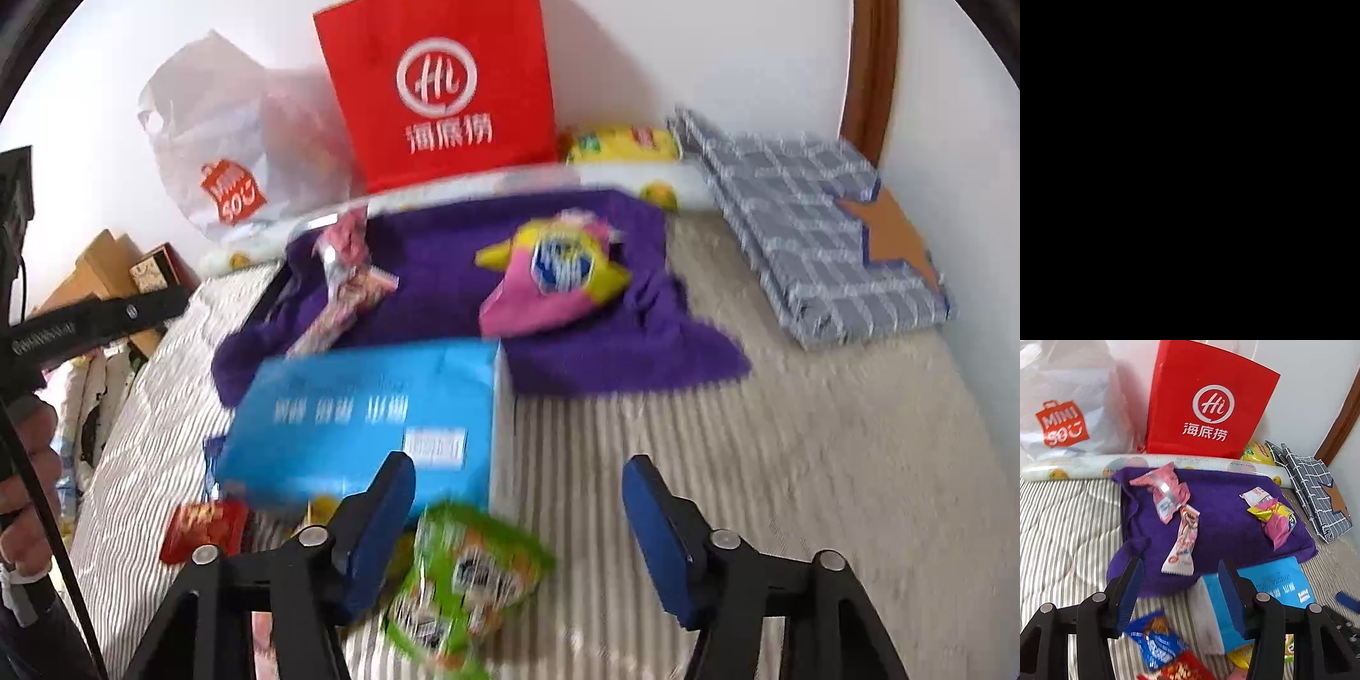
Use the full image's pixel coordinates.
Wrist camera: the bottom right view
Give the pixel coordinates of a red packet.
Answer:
(1181,675)

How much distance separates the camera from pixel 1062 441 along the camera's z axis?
255 millimetres

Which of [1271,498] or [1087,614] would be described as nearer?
[1087,614]

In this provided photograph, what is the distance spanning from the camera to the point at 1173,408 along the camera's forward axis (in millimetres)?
315

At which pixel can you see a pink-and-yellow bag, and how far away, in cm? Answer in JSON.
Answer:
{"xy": [1277, 518], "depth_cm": 28.0}

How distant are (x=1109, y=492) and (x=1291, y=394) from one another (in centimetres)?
56.5

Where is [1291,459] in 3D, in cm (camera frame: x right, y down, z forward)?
(27.6, -13.9, 43.7)

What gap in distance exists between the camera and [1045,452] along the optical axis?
25.7 centimetres

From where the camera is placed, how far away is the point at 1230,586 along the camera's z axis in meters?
0.090

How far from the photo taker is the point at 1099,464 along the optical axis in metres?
0.293

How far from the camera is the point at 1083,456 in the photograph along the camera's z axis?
0.944 ft

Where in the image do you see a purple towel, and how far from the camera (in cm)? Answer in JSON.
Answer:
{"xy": [1223, 515], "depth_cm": 33.0}

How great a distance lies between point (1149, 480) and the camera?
281mm

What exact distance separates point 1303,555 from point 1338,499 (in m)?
0.383

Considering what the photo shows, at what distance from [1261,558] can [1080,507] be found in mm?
310

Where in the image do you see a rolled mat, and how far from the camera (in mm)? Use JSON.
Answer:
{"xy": [1078, 464], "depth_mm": 278}

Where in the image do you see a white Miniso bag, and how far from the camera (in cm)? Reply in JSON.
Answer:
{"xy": [1063, 395], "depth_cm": 19.2}

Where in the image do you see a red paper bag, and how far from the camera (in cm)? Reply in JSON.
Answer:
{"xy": [1208, 407], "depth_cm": 32.3}

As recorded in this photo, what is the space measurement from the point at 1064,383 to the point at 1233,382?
0.289 metres

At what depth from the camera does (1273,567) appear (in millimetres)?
209

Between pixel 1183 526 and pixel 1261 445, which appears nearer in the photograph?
pixel 1183 526

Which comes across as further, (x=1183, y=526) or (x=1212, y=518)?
(x=1212, y=518)

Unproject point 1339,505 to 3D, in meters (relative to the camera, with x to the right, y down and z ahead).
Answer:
(0.497, -0.019, 0.469)
